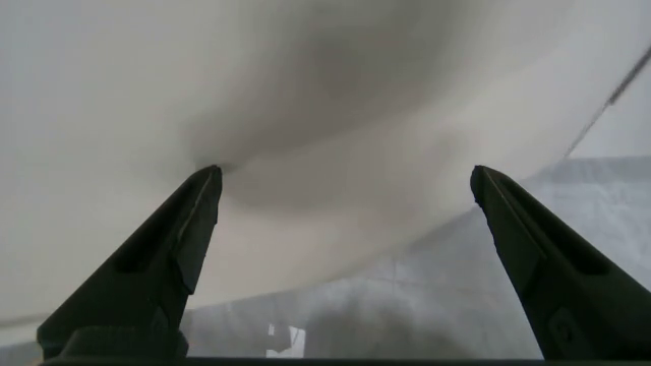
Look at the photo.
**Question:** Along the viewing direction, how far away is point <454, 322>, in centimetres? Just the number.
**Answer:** 65.1

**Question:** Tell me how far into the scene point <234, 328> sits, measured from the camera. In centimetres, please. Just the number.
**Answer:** 84.8

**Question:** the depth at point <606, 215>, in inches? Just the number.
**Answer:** 22.5

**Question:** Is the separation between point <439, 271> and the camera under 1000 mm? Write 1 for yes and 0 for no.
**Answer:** 1

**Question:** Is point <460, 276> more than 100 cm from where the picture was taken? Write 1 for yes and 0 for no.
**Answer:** 0

